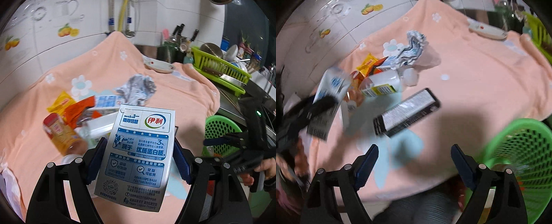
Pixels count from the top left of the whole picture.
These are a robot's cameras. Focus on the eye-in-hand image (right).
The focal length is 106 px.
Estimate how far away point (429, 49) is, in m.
0.21
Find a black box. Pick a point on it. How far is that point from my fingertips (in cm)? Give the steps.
Where the fingertips would meet: at (414, 146), depth ≈ 12.9 cm
Black box: at (407, 112), depth ≈ 18.0 cm
Forward = object depth - fingertip depth = 18.0 - 12.9 = 5.1 cm
Right of the fingertips ≈ -1.2 cm
Down from the fingertips ≈ -4.5 cm
Total distance = √(forward² + right² + down²) = √(5.1² + (-1.2)² + (-4.5)²) = 6.9 cm
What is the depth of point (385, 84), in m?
0.23
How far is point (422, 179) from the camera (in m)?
0.14
